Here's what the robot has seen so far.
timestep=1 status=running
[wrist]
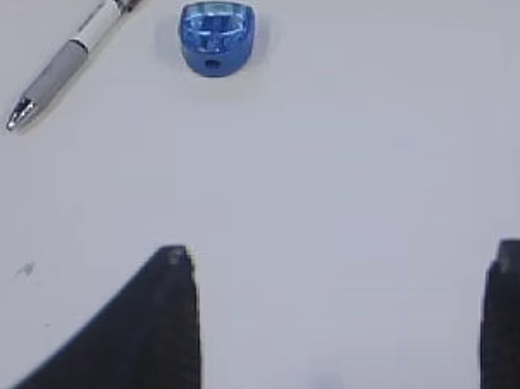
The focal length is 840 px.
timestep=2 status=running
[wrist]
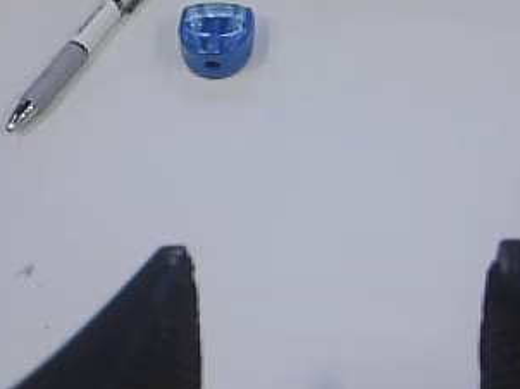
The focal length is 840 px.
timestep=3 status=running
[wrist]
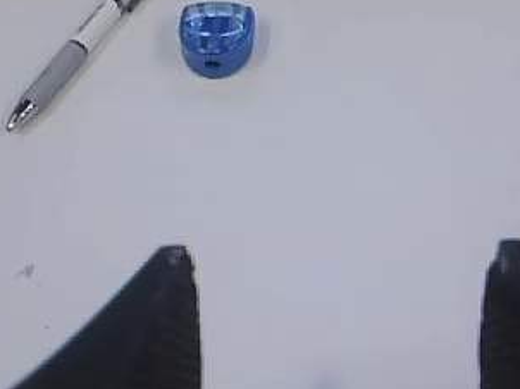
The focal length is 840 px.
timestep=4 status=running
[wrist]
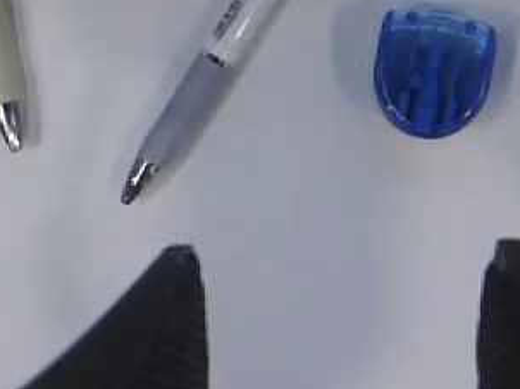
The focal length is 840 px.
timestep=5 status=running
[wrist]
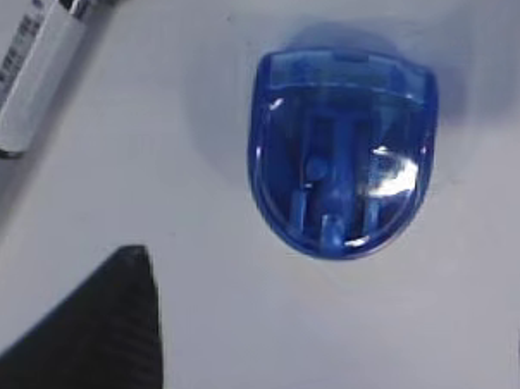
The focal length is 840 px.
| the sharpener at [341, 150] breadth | 36 mm |
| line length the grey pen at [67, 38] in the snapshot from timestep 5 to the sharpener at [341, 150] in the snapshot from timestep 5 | 58 mm |
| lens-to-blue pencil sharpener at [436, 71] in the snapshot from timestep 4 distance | 259 mm |
